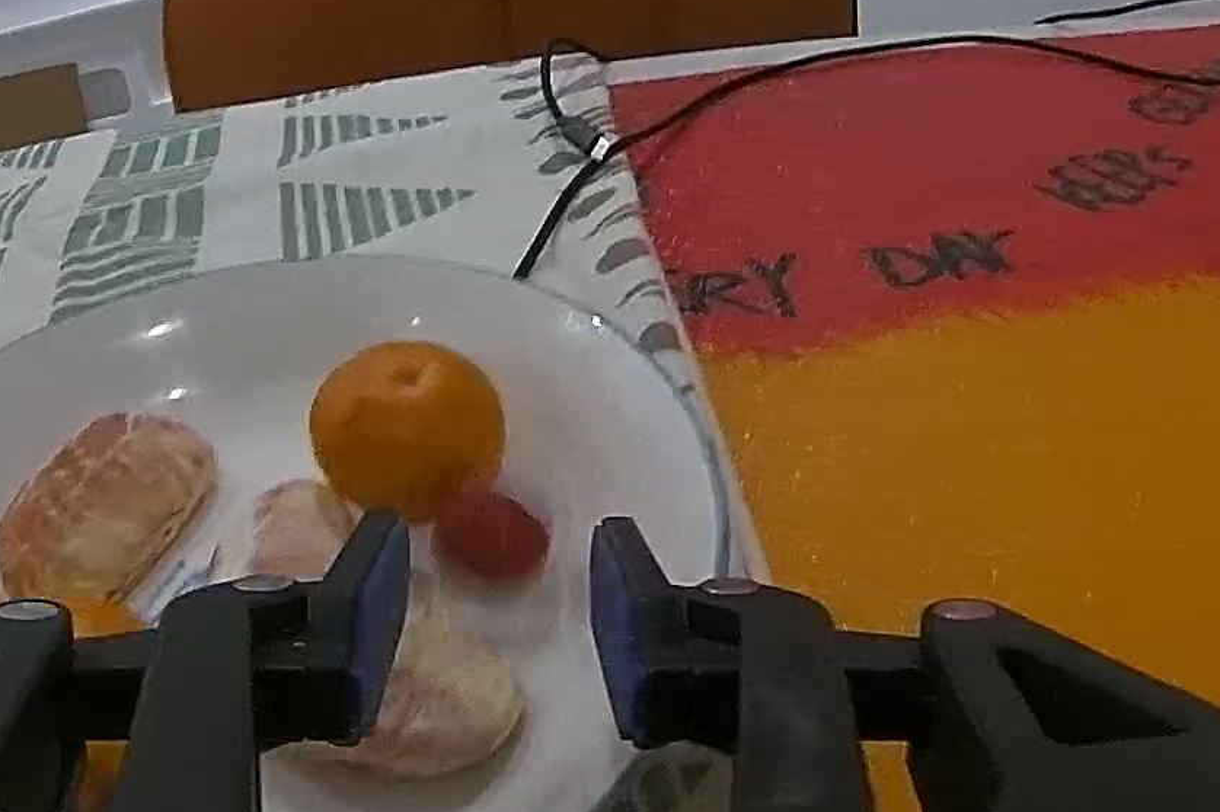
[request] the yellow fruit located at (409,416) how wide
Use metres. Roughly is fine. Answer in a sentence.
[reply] Edge to edge, the yellow fruit located at (409,416) spans 0.04 m.
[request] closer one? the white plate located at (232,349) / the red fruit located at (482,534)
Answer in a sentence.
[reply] The nearer to the camera, of the white plate located at (232,349) and the red fruit located at (482,534), is the red fruit.
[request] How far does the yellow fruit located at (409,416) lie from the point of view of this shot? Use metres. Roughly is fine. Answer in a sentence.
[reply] The distance from the camera to the yellow fruit located at (409,416) is 0.23 m.
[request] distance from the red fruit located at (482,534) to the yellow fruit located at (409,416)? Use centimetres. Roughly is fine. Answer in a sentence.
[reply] The distance separating the red fruit located at (482,534) and the yellow fruit located at (409,416) is roughly 3 cm.
